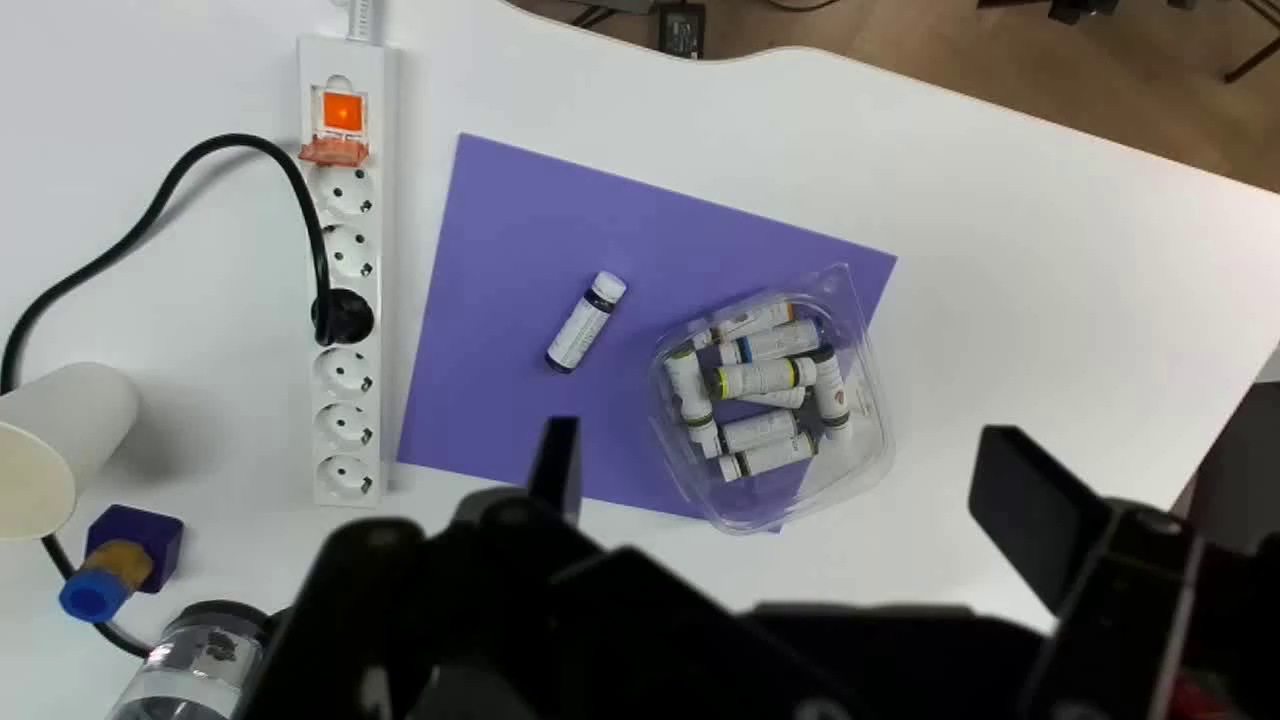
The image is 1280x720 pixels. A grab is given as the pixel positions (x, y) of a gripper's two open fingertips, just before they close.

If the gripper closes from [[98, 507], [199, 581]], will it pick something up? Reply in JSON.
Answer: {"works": false, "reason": "misses"}

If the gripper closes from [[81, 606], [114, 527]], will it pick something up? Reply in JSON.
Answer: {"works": true}

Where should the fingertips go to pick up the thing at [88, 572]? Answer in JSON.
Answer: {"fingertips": [[48, 562], [172, 584]]}

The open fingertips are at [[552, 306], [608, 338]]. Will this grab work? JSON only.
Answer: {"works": true}

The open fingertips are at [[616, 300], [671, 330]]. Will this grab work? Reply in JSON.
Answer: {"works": false, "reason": "finger_hits_object"}

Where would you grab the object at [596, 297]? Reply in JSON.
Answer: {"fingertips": [[558, 303], [609, 331]]}

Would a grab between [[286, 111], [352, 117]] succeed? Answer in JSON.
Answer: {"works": false, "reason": "misses"}

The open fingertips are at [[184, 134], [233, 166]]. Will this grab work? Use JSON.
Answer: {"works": true}

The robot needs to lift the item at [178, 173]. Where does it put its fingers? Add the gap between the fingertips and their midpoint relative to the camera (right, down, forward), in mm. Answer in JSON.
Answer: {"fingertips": [[267, 207], [376, 232]], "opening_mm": 60, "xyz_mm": [-184, -82, 422]}

